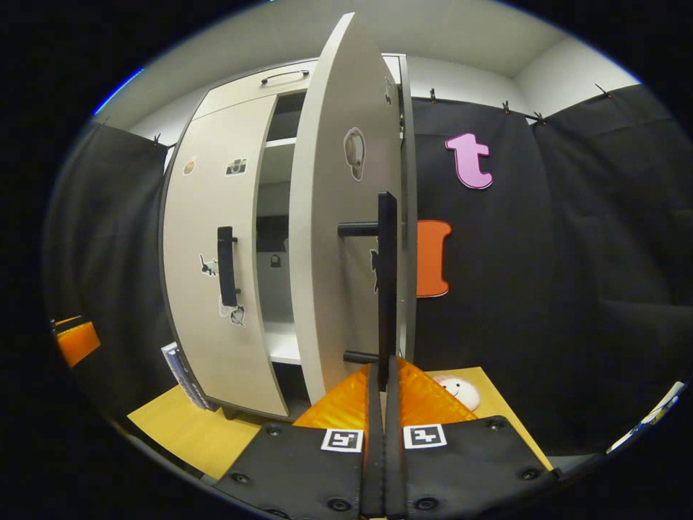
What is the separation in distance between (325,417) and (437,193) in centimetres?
89.9

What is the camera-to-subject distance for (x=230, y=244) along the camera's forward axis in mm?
360

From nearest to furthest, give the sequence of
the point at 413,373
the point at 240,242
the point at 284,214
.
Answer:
the point at 413,373 < the point at 240,242 < the point at 284,214

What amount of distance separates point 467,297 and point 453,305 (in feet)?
0.22

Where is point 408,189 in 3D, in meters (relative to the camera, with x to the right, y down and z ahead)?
(0.101, -0.134, 0.358)

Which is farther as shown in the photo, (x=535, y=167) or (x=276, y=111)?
(x=535, y=167)

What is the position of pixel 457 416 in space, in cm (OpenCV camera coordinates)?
(4.1, 7.2, 6.4)

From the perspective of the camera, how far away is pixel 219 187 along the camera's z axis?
1.253 feet

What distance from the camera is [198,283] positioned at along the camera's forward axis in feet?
1.28

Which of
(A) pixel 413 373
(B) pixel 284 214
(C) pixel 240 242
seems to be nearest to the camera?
(A) pixel 413 373

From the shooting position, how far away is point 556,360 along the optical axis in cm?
62.4

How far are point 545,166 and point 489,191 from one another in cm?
38.4

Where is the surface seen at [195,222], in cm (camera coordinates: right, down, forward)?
(-29.7, -8.2, 37.7)

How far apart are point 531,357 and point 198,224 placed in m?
1.32

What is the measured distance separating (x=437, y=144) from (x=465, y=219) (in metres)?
0.39

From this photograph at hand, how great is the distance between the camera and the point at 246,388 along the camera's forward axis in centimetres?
42.7

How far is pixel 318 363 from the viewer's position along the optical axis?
12.9 centimetres

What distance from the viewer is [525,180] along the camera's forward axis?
725 millimetres

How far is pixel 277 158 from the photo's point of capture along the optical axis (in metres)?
0.46

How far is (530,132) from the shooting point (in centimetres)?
69.2

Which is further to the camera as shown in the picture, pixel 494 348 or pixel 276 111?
pixel 494 348

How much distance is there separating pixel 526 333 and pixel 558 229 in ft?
1.80
